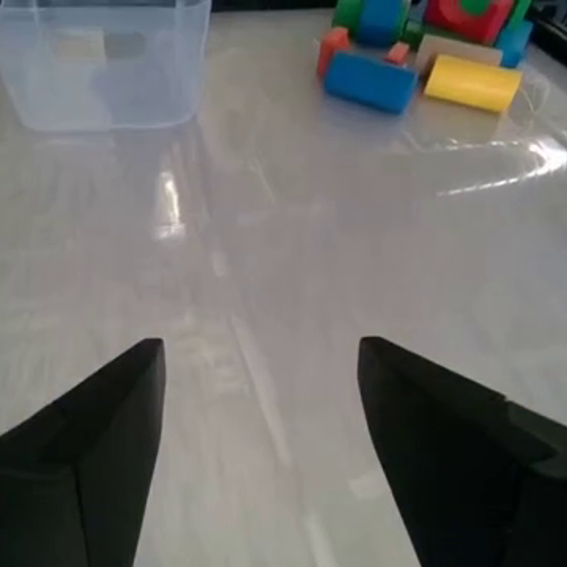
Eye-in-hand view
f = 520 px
Which horizontal side of the blue block at x=375, y=84 does the robot's hand occupy in the photo?
Answer: left
which way does the blue block at x=375, y=84 need to move to get to the yellow block at x=470, y=84? left or right?
Answer: right
Quick question: up or down in the image to get the gripper closer to the yellow block at x=470, y=84?
Answer: up
